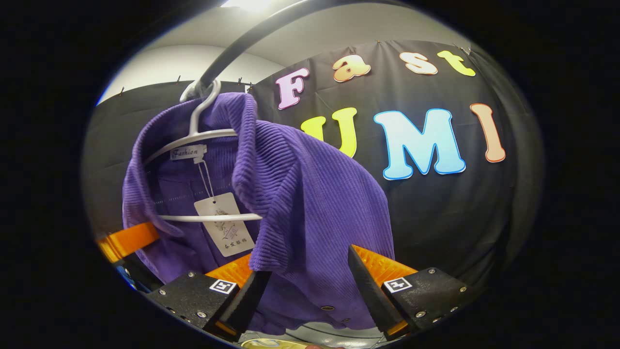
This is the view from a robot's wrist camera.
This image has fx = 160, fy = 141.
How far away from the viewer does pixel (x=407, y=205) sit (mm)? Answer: Around 522mm.
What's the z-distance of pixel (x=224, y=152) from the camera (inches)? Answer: Around 5.7in.
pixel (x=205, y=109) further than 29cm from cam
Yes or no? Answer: No.
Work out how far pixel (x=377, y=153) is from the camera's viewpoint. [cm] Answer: Around 60.0cm.
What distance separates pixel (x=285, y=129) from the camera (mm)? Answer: Around 122mm.
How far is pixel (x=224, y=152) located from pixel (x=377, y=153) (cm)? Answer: Around 59.1cm.
